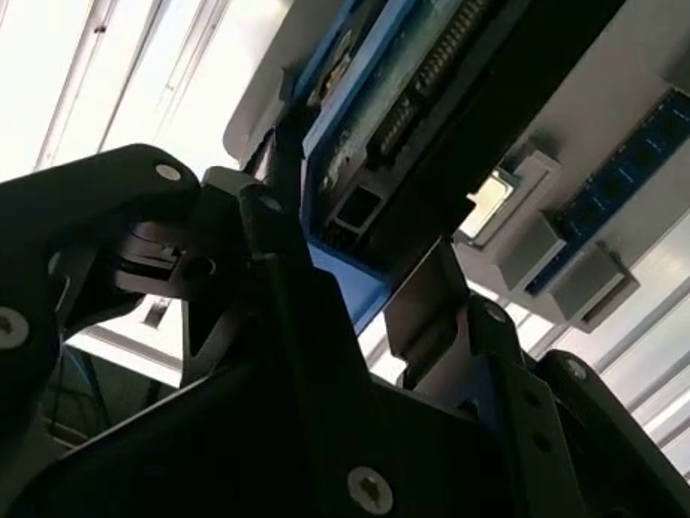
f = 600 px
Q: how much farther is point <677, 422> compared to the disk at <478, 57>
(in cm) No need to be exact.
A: 28cm
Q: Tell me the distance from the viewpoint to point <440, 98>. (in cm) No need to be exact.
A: 11cm
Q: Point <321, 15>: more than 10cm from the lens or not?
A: yes
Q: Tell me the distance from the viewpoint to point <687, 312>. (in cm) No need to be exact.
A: 34cm
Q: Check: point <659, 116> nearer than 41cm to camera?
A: yes
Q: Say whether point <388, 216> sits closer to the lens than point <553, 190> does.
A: yes
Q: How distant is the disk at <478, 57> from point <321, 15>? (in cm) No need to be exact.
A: 15cm
